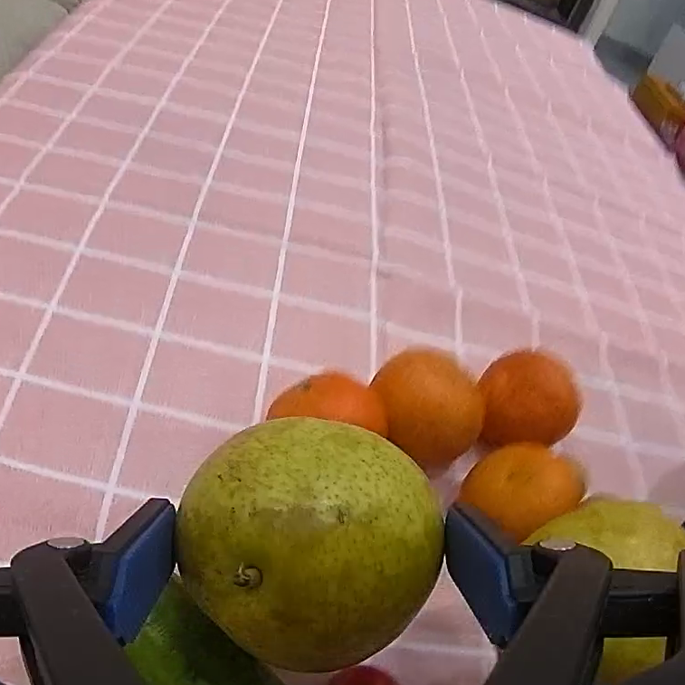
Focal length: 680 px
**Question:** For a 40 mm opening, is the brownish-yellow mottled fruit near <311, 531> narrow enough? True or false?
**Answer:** False

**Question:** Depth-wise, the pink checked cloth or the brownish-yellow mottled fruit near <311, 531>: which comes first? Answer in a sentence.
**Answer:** The brownish-yellow mottled fruit is closer to the camera.

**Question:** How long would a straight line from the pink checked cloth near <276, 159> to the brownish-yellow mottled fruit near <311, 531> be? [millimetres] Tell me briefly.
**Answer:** Close to 315 mm.

